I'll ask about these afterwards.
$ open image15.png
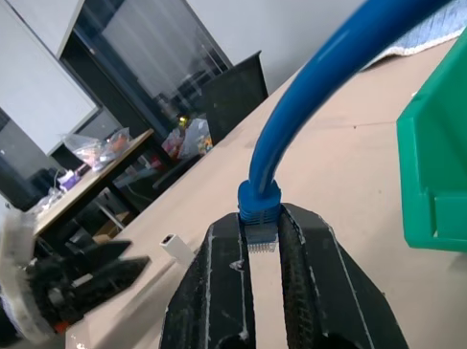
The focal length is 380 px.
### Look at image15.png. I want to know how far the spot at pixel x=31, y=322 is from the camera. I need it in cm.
29.3 cm.

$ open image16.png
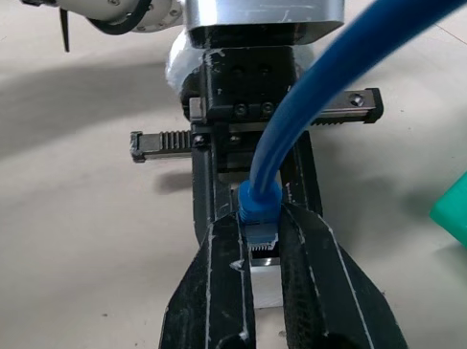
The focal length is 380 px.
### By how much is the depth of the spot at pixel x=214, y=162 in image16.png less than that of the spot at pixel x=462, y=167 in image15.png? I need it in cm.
3.8 cm.

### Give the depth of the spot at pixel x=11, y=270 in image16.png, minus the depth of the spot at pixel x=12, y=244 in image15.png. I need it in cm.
-15.6 cm.

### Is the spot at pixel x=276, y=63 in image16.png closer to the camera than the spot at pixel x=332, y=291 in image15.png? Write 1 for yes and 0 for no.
0

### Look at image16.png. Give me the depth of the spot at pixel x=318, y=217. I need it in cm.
8.1 cm.

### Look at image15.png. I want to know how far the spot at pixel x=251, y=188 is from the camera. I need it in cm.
8.7 cm.

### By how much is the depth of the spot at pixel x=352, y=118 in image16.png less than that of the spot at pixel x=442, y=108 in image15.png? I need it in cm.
2.7 cm.

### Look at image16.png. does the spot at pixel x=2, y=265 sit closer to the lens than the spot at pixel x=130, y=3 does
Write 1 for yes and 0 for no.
1

